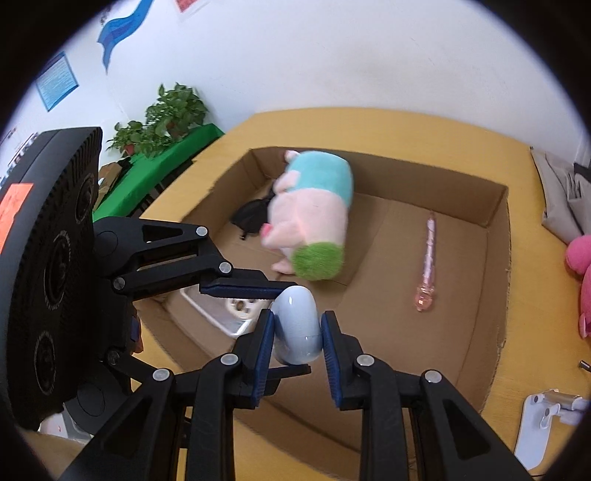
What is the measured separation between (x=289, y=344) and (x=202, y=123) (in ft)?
4.354

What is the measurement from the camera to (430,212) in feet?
0.995

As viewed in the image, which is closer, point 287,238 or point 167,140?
point 287,238

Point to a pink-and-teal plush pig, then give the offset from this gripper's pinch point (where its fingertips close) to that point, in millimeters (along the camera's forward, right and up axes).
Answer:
[314, 222], offset (117, 19, 72)

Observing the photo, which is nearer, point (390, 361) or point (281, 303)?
point (281, 303)

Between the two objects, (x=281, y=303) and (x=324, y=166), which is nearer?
(x=281, y=303)

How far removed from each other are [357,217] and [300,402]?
0.875ft

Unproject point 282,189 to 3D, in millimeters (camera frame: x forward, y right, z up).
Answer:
(291, -18, 86)

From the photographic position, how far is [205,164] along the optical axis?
683 millimetres

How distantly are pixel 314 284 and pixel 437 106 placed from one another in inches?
26.04

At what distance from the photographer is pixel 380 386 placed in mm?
62

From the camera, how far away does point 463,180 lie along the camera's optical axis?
23.4cm

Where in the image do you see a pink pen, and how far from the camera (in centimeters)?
[429,259], 25.7 centimeters

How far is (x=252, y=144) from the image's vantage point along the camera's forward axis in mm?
662

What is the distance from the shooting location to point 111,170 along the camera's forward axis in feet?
3.388

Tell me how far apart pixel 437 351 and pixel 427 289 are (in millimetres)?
77

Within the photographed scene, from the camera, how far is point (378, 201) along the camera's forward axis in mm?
345

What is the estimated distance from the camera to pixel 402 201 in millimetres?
329

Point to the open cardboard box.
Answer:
(497, 237)

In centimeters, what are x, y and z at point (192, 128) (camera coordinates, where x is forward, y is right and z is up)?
(109.2, -60.8, 74.0)
